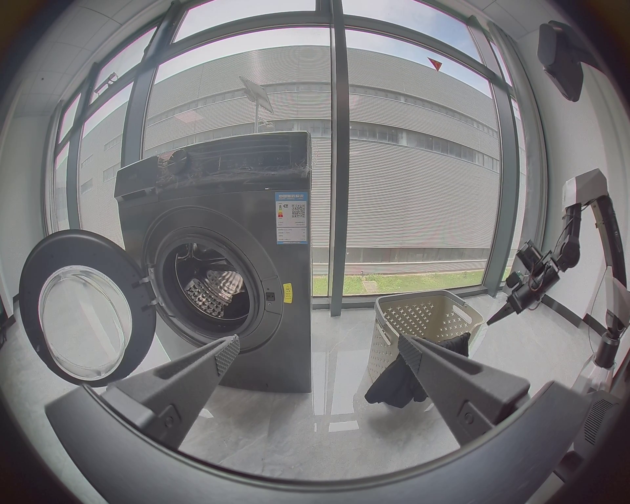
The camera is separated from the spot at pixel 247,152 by 11.9 in.
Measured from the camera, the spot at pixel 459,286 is 46.6 in away.
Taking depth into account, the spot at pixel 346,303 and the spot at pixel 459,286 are 41.3 in apart.
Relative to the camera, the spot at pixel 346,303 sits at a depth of 43.3 in.
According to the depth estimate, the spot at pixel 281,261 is 14.8 in from the camera.
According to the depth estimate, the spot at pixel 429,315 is 25.7 in from the camera.
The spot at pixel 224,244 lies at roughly 14.6 in from the camera.
